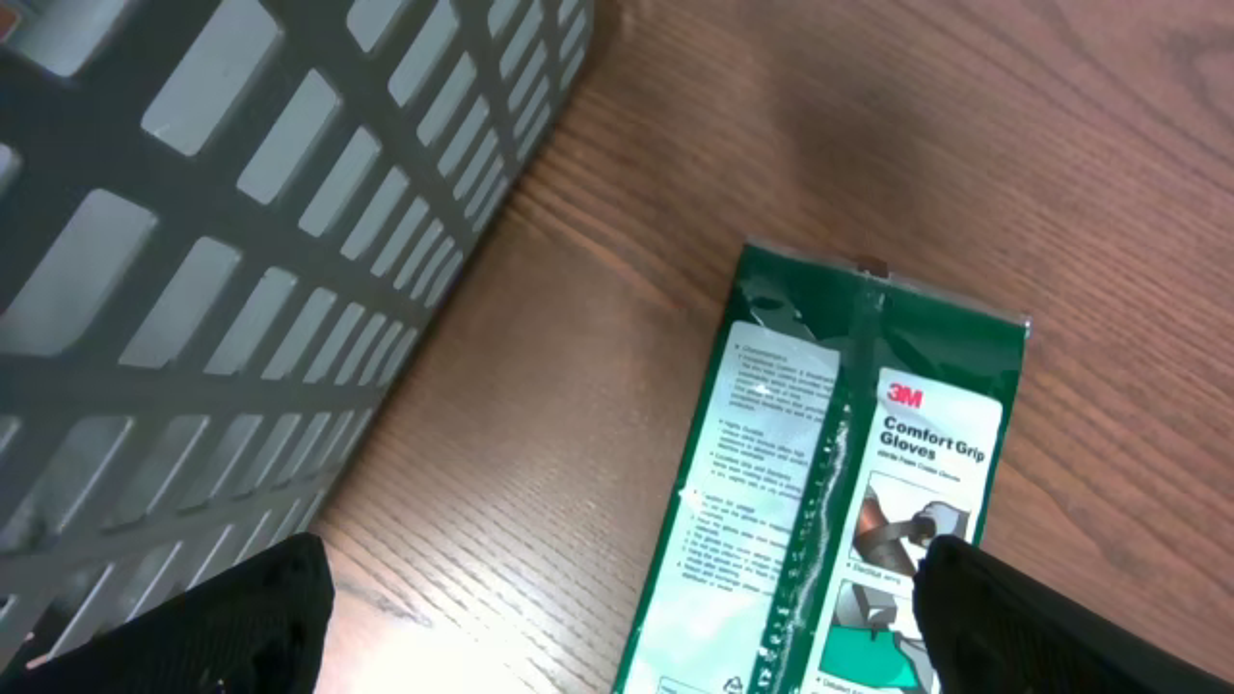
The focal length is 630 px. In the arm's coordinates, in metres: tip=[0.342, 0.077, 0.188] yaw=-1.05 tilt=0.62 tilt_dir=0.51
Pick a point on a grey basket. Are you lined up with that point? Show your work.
Grey basket: at (267, 151)
Spot straight below the gripper: (615, 490)
Error right in the picture ≈ -0.064 m
Error up in the picture ≈ 0.071 m
Picture right, in the arm's axes = (cos(yaw), sin(yaw)) = (cos(-1.05), sin(-1.05)) = (0.498, -0.867)
Picture up, in the arm's axes = (-sin(yaw), cos(yaw)) = (0.867, 0.498)
Move = error right × picture right + error up × picture up = -0.064 × (0.498, -0.867) + 0.071 × (0.867, 0.498) = (0.030, 0.091) m
Goal = tip + move = (0.342, 0.077) + (0.030, 0.091) = (0.372, 0.168) m
Distance to move = √(0.030² + 0.091²) = 0.096 m
Lined up (within 0.02 m)? 0.096 ≥ 0.02, so no
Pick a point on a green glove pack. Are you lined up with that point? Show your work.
Green glove pack: at (855, 413)
Spot straight below the gripper: (615, 490)
Error right in the picture ≈ 0.105 m
Error up in the picture ≈ 0.035 m
Picture right, in the arm's axes = (cos(yaw), sin(yaw)) = (cos(-1.05), sin(-1.05)) = (0.498, -0.867)
Picture up, in the arm's axes = (-sin(yaw), cos(yaw)) = (0.867, 0.498)
Move = error right × picture right + error up × picture up = 0.105 × (0.498, -0.867) + 0.035 × (0.867, 0.498) = (0.083, -0.074) m
Goal = tip + move = (0.342, 0.077) + (0.083, -0.074) = (0.425, 0.003) m
Distance to move = √(0.083² + (-0.074)²) = 0.111 m
Lined up (within 0.02 m)? 0.111 ≥ 0.02, so no
